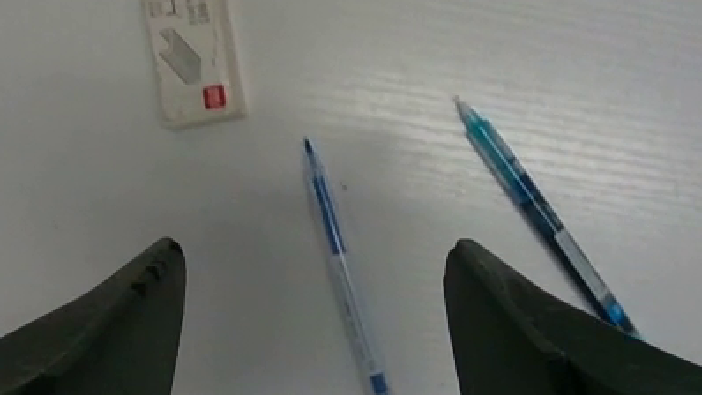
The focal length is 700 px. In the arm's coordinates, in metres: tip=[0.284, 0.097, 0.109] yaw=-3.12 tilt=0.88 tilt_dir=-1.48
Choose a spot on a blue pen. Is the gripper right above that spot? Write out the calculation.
Blue pen: pixel (358, 332)
Going straight down, the gripper lands at: (342, 219)
Error right in the image: about 0.006 m
Error up in the image: about -0.043 m
Image right, in the arm's axes = (cos(yaw), sin(yaw)) = (cos(-3.12), sin(-3.12)) = (-1.000, -0.022)
Image up, in the arm's axes = (-sin(yaw), cos(yaw)) = (0.022, -1.000)
Move = error right * image right + error up * image up = 0.006 * (-1.000, -0.022) + (-0.043) * (0.022, -1.000) = (-0.007, 0.043) m
New position = tip + move = (0.284, 0.097) + (-0.007, 0.043) = (0.277, 0.140) m
Length of the move = sqrt((-0.007)^2 + 0.043^2) = 0.044 m
Lined up (within 0.02 m)? 0.044 >= 0.02, so no
